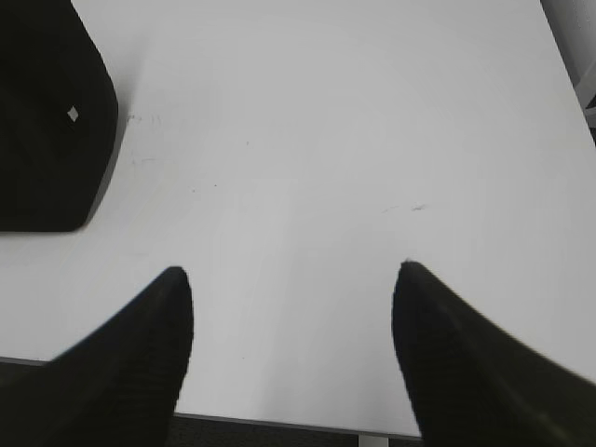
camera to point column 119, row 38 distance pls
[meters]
That's 0.530 m.
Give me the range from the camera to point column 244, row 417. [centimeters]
Estimated at 30.9 cm.
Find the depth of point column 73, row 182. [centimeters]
About 37.7 cm.
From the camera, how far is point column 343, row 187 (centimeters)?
It's 41.4 cm away.
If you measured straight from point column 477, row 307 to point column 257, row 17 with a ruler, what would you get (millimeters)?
My estimate is 413 mm.
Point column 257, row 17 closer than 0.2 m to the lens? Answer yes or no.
No
